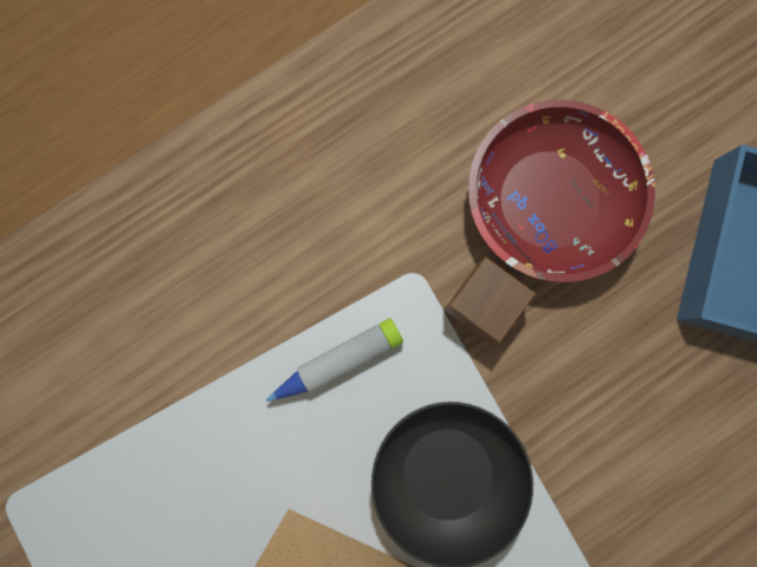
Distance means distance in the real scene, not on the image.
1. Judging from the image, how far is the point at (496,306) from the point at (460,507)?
~121 mm
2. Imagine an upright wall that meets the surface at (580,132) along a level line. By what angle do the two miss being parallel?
~44°
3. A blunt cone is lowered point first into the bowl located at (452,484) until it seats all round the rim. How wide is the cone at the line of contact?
~86 mm
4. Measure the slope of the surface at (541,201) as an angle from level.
~0°
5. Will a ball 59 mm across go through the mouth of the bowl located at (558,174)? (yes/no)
yes
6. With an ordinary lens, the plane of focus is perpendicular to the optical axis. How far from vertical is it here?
~84°
